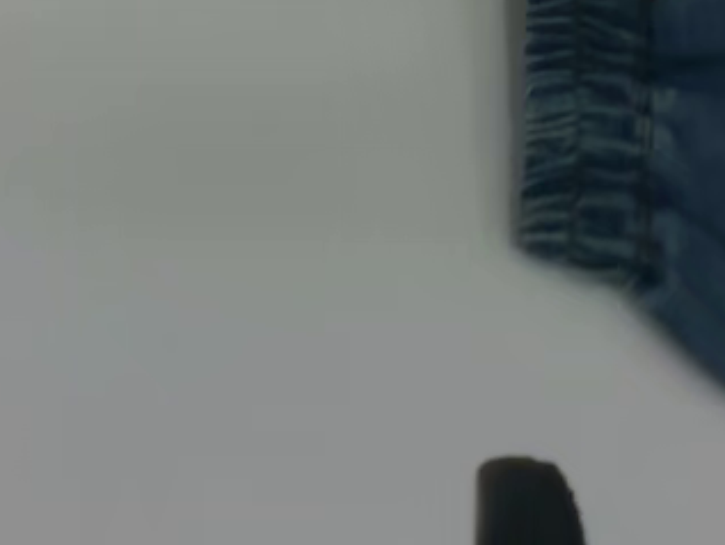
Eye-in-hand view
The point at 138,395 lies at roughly 16.4 inches from the camera.
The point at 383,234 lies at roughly 17.2 inches from the camera.
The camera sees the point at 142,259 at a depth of 16.7 inches.
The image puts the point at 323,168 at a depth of 17.3 inches.
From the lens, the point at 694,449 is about 17.2 inches away.
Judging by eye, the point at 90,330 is 16.5 inches from the camera.
